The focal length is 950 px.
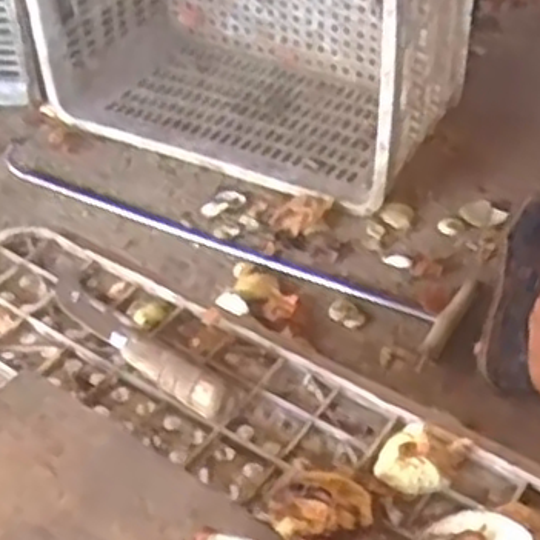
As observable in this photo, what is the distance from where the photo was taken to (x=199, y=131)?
50.45 inches

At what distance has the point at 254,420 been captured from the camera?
1.861ft

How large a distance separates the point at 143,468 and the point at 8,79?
87.8 centimetres

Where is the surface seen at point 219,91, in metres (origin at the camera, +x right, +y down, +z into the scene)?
(-0.071, -0.250, 1.338)

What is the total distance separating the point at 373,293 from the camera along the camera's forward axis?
105.8 centimetres

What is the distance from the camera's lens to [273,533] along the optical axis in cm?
48.8

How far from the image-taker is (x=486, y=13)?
150.8 centimetres

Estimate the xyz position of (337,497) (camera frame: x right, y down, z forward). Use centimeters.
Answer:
(3.7, 12.4, 51.6)

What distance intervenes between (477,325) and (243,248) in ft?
0.920

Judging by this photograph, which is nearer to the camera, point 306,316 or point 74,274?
point 74,274

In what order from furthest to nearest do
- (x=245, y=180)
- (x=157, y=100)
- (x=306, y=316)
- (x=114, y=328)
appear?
(x=157, y=100) > (x=245, y=180) > (x=306, y=316) > (x=114, y=328)

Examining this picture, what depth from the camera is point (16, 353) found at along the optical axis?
24.42 inches

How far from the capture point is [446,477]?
0.530 meters

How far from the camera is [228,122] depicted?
1.283 metres

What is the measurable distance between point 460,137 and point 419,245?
212 millimetres

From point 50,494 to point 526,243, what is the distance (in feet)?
2.511

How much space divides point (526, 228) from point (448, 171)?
13.0 centimetres

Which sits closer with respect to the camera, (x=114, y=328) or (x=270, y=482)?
(x=270, y=482)

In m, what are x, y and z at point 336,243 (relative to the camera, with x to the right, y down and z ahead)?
(0.077, -0.030, 1.105)

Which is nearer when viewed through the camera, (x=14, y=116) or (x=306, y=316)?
(x=306, y=316)

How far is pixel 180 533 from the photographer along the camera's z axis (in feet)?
1.578

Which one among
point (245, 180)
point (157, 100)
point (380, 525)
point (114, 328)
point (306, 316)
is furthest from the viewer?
point (157, 100)

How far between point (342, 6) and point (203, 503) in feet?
3.028
